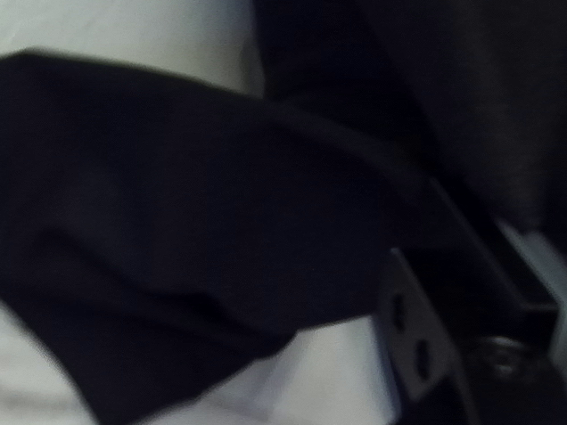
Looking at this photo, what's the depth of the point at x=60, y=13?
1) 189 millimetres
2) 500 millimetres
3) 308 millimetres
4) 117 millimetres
3
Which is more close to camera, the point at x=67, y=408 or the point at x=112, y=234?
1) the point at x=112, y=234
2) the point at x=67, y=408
1
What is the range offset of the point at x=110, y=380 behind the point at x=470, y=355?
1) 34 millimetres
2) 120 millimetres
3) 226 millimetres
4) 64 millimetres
3
